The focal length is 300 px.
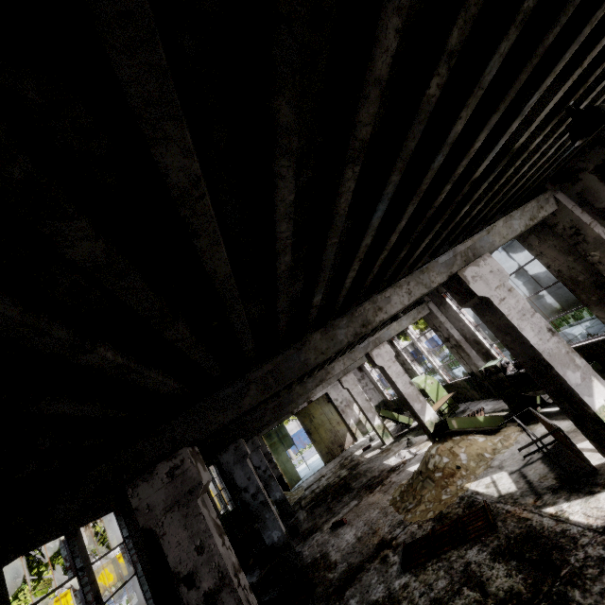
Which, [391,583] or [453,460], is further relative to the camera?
[453,460]

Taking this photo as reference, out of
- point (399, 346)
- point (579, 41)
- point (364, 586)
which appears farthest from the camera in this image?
point (399, 346)

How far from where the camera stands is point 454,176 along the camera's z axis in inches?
123

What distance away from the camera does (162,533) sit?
3.69 meters

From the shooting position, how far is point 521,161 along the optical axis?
4.38 metres

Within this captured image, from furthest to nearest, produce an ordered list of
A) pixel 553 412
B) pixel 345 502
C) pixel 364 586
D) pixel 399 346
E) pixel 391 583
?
pixel 399 346 > pixel 345 502 > pixel 553 412 > pixel 364 586 > pixel 391 583

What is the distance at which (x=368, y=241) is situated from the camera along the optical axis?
3.28 meters

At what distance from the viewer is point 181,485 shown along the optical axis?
3.89m

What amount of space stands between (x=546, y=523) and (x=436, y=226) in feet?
16.3

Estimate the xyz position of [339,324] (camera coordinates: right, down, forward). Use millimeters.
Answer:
(605, 360, 4898)

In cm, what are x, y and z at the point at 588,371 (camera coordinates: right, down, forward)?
(459, 111, 485)

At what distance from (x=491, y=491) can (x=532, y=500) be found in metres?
1.11

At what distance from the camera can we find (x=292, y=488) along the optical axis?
65.9 ft

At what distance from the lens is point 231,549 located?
404 cm

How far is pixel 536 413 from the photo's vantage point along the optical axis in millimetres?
6301

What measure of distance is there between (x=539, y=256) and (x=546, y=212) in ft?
5.29

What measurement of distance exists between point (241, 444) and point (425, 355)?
9290mm

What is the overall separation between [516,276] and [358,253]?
20.7 meters

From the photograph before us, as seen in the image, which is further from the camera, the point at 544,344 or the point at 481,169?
the point at 544,344

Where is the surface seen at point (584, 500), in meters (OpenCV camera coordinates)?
(4.39, 3.08, 4.70)

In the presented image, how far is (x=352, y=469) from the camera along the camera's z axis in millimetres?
15141

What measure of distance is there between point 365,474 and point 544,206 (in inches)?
465

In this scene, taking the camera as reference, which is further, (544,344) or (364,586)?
(364,586)
